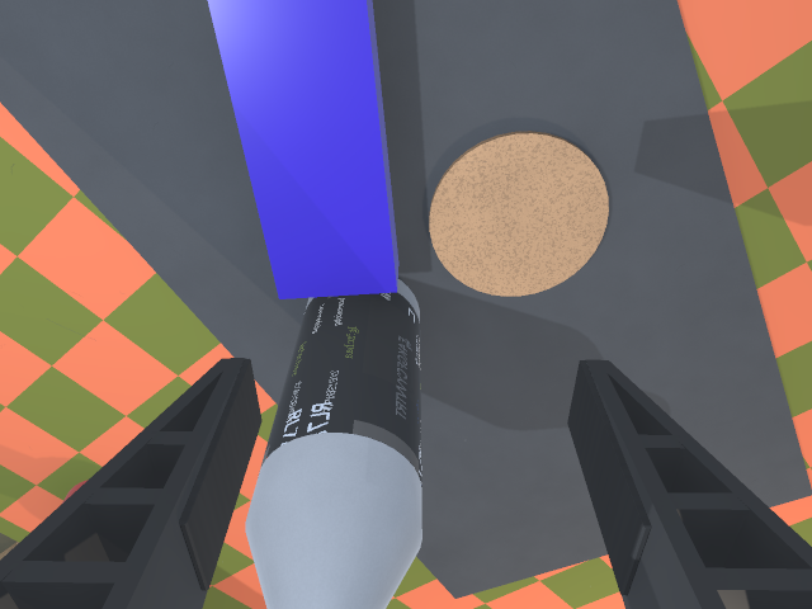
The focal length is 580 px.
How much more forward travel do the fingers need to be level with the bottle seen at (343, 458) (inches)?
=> approx. 2.2 inches
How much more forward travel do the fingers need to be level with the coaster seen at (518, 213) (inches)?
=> approx. 7.6 inches
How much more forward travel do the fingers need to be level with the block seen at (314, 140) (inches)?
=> approx. 6.4 inches
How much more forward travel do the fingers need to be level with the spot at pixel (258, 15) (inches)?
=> approx. 6.4 inches
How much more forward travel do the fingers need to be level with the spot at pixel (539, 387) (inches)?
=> approx. 7.8 inches
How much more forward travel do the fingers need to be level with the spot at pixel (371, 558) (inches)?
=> approx. 1.1 inches
